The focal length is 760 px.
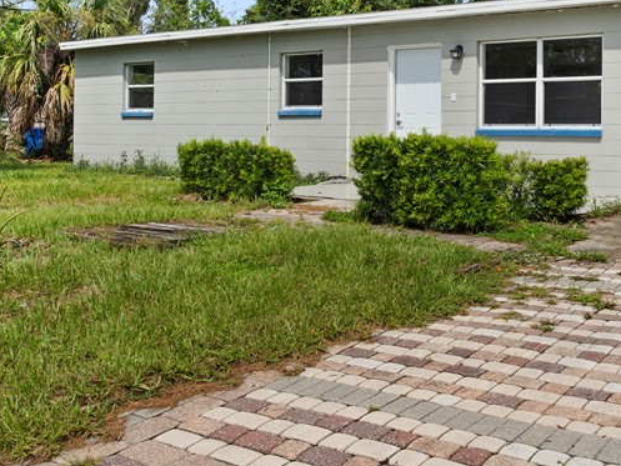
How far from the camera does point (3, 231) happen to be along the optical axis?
7.67 meters

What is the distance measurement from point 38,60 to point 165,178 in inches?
292

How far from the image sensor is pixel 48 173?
54.7ft

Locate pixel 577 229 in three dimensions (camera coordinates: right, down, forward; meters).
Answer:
(2.96, -0.03, 8.11)

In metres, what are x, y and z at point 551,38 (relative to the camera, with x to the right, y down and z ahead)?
(3.64, -2.94, 10.83)

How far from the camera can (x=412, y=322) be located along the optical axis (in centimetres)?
477

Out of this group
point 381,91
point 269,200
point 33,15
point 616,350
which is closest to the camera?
point 616,350

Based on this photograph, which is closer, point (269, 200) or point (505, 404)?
point (505, 404)

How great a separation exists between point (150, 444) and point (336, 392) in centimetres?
87

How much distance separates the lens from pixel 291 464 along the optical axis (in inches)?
116

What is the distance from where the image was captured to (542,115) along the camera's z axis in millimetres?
11135

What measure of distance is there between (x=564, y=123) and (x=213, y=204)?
209 inches

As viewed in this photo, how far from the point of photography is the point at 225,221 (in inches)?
348

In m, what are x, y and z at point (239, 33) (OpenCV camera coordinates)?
(-1.40, -3.99, 15.03)

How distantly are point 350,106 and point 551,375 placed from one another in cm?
1029

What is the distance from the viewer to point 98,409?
3.46 metres

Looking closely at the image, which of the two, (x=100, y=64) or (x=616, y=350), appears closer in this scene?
(x=616, y=350)

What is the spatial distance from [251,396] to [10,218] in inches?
236

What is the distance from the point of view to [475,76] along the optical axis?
38.5ft

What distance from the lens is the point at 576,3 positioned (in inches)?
400

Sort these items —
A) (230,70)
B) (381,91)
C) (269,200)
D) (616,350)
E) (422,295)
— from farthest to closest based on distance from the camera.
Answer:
(230,70)
(381,91)
(269,200)
(422,295)
(616,350)

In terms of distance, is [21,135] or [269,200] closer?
[269,200]

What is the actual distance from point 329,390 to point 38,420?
4.03 feet
